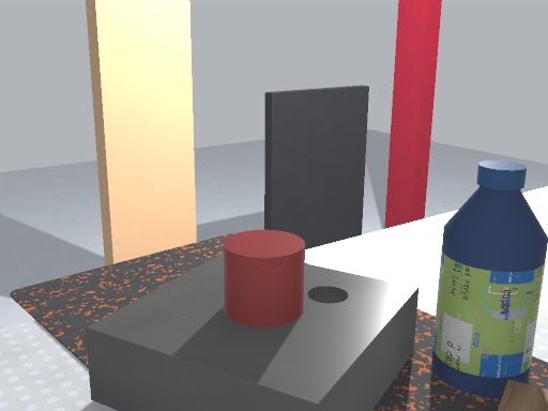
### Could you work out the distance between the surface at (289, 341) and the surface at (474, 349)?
13 cm.

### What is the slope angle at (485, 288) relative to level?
90°.

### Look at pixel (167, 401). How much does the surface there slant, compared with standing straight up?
0°.

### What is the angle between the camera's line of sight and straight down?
74°.

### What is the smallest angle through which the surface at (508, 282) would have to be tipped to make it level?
90°.

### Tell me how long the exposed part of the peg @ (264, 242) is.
5 cm.

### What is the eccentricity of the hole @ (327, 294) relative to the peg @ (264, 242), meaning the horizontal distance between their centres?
5 cm.

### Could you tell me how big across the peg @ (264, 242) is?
5 cm.

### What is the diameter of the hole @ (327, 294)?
3 cm.

